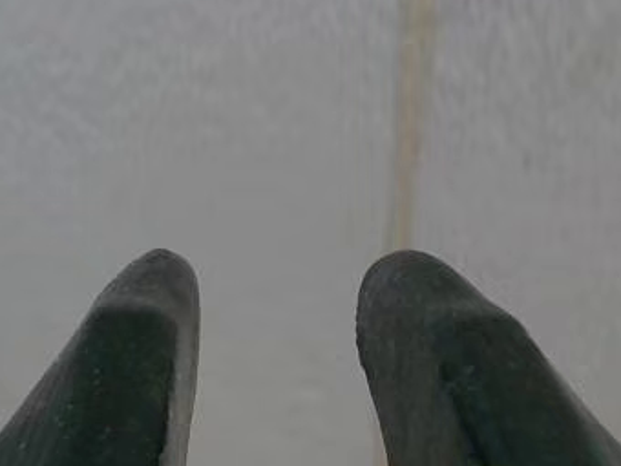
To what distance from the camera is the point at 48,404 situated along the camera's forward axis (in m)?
0.064

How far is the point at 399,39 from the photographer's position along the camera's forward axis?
188mm

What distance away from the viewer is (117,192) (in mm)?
240

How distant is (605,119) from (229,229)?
11.1 cm

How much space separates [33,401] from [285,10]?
0.147 m

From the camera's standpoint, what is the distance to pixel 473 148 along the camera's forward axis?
199 mm

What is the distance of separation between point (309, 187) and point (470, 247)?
4.9 cm

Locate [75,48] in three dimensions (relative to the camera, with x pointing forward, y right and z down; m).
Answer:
(0.214, -0.070, -0.055)

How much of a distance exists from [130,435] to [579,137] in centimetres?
15.8

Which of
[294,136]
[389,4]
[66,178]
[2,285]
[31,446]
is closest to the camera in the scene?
[31,446]

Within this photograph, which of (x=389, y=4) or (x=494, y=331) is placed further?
(x=389, y=4)

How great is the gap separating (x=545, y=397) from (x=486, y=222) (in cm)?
14.5

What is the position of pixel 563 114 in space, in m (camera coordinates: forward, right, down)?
(0.188, 0.061, -0.029)

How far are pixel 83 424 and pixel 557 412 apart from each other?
0.041 metres

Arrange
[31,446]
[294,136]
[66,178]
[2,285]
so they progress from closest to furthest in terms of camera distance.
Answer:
1. [31,446]
2. [294,136]
3. [66,178]
4. [2,285]

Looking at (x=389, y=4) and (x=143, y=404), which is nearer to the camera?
(x=143, y=404)

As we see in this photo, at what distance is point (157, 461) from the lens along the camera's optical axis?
0.194 ft

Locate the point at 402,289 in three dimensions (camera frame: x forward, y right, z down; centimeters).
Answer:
(9.2, 1.1, 0.7)

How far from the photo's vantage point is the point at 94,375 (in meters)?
0.066

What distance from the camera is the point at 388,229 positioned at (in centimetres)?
21.9

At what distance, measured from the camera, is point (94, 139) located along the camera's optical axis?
231 mm

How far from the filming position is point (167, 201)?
0.774 ft

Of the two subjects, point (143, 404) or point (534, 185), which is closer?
point (143, 404)
